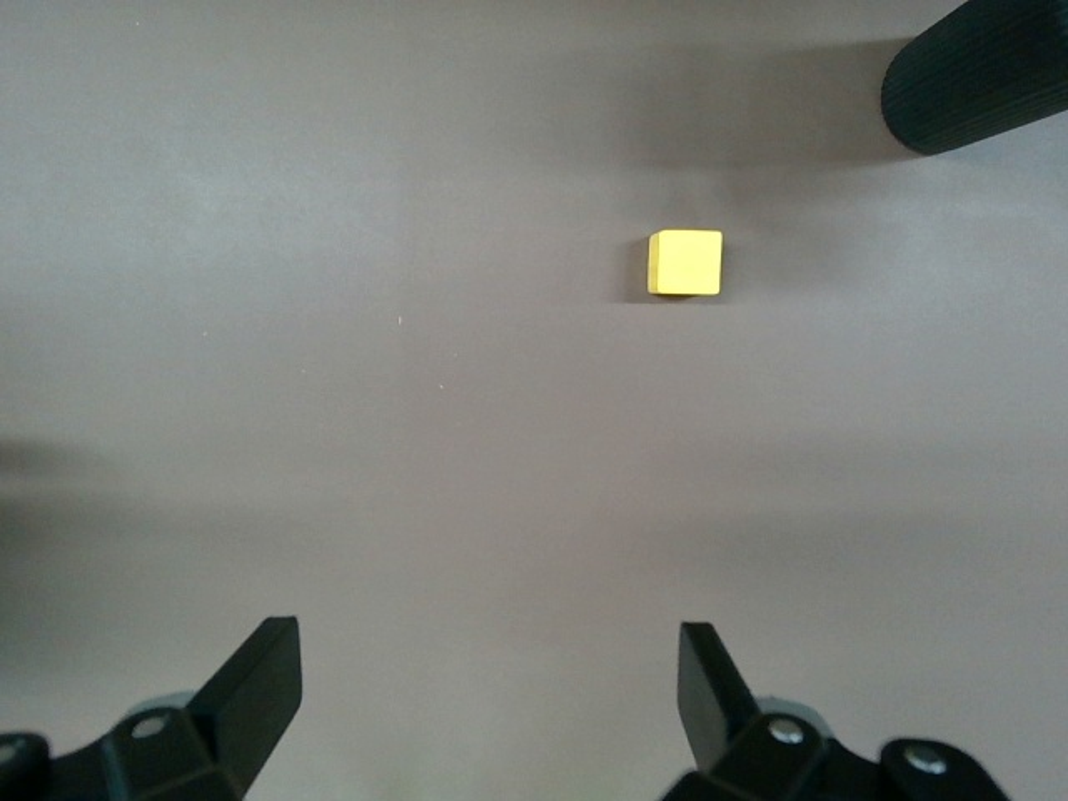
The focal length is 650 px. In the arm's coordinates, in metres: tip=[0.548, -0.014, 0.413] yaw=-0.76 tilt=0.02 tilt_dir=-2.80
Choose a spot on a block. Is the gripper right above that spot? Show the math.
Block: pixel (688, 264)
Where the gripper would land: (526, 406)
Offset right in the picture ≈ 0.132 m
Offset up in the picture ≈ 0.118 m
Picture right, in the arm's axes = (cos(yaw), sin(yaw)) = (cos(-0.76), sin(-0.76)) = (0.725, -0.689)
Picture up, in the arm's axes = (-sin(yaw), cos(yaw)) = (0.689, 0.725)
Move = offset right · picture right + offset up · picture up = 0.132 · (0.725, -0.689) + 0.118 · (0.689, 0.725) = (0.177, -0.005) m
Goal = tip + move = (0.548, -0.014) + (0.177, -0.005) = (0.725, -0.019) m
Distance to move = √(0.177² + (-0.005)²) = 0.177 m
Lined up (within 0.02 m)? 0.177 ≥ 0.02, so no
